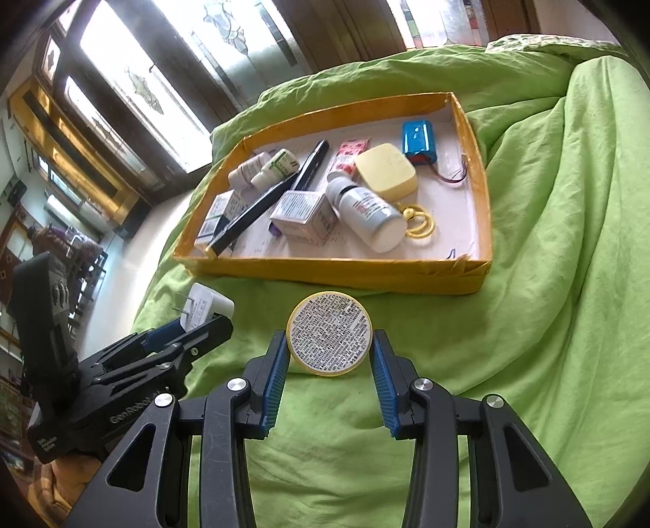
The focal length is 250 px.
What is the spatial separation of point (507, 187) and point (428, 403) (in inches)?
8.10

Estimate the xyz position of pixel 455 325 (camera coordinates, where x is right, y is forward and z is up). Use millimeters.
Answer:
(83, 146, -33)

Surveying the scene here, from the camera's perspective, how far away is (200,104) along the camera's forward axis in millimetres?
1041

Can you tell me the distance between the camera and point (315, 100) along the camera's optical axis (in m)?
0.323

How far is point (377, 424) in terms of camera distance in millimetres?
140

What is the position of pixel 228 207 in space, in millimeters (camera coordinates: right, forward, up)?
(-112, 260, 76)

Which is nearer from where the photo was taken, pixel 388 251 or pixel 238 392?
pixel 238 392

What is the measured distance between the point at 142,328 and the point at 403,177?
35.1 centimetres

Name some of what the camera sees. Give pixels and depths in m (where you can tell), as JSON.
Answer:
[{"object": "green bedcover", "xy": [549, 284]}, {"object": "yellow round tin", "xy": [329, 333], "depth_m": 0.110}]

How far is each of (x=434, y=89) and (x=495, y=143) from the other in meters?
0.122

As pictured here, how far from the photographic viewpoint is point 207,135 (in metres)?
1.260

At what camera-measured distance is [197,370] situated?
208mm

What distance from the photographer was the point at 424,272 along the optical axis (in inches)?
5.42

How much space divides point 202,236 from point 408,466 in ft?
0.925

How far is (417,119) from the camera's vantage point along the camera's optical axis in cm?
24.2

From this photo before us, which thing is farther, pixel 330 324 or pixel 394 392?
pixel 330 324

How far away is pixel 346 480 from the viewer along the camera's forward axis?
0.381ft

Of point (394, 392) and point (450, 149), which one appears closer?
point (394, 392)
